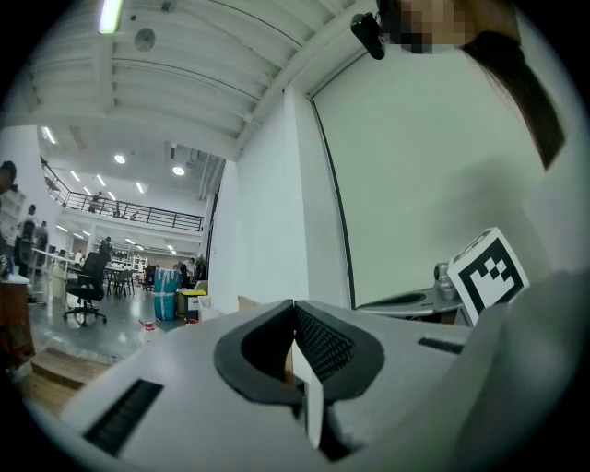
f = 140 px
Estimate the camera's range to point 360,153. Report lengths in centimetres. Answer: 61.7 centimetres.
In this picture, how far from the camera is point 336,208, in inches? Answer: 26.7 inches.
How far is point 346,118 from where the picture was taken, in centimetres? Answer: 71.6 centimetres.
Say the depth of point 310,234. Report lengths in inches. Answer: 19.6 inches.
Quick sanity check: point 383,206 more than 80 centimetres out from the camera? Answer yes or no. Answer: No.
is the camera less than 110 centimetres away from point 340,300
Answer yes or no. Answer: Yes.
